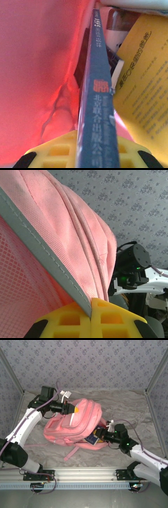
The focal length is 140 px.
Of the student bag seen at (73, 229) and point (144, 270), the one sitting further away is point (144, 270).
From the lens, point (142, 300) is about 40.0 in away.
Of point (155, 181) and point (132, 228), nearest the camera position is point (155, 181).
